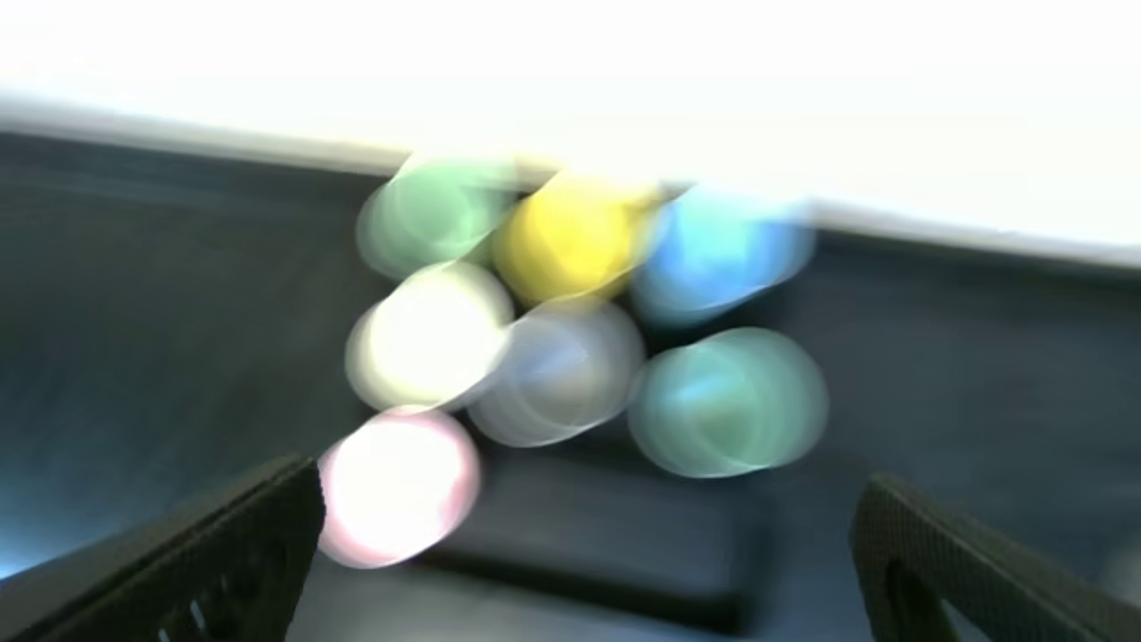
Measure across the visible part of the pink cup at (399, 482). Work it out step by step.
True span: about 7.8 cm
Endpoints: (399, 409), (399, 560)
Apparent span = 560 - 409 = 151 px
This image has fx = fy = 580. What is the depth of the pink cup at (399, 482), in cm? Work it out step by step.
Depth = focal length * true span / apparent span = 580 * 7.8 / 151 = 30.0 cm
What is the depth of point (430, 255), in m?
0.354
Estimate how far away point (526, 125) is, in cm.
36.7
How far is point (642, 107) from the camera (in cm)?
33.5
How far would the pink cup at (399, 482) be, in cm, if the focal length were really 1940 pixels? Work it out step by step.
Depth = focal length * true span / apparent span = 1940 * 7.8 / 151 = 100.2 cm
